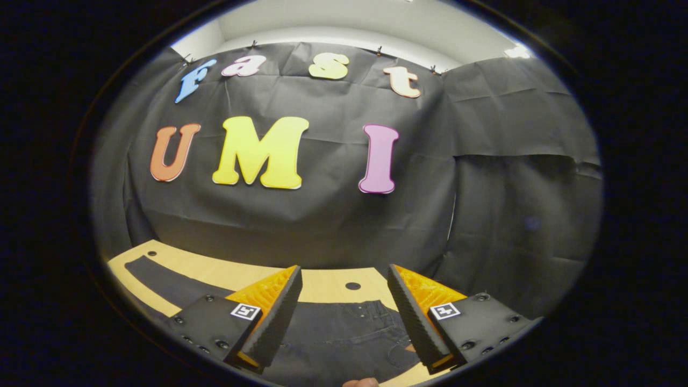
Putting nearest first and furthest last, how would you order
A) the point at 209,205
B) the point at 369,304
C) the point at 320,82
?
the point at 369,304, the point at 209,205, the point at 320,82

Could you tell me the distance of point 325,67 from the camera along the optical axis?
0.603 m

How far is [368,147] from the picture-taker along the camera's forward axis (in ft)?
2.178

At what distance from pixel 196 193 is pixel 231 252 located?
301mm

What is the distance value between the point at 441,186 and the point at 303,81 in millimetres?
869

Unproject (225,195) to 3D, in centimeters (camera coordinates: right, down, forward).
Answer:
(-44.0, -1.0, 52.9)

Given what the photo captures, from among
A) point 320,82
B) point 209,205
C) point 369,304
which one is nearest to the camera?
point 369,304

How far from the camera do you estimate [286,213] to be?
0.589 meters

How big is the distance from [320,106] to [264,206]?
1.632ft

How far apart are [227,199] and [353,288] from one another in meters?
0.580

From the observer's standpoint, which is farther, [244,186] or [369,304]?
[244,186]

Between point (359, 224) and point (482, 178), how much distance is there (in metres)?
0.681

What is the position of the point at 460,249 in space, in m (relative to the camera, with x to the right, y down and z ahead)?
(0.623, 0.317, 0.739)

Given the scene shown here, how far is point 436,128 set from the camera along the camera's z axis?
759 mm

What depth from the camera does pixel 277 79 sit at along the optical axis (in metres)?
0.550

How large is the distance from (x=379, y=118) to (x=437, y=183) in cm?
45.4

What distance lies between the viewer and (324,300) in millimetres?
437

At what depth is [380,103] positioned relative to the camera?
67.9 cm

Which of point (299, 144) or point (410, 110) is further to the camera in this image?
point (410, 110)

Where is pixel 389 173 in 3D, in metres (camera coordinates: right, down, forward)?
(0.190, -0.116, 0.697)

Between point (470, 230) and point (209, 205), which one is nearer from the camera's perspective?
point (209, 205)

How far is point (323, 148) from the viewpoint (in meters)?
0.617

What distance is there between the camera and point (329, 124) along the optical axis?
2.032 feet
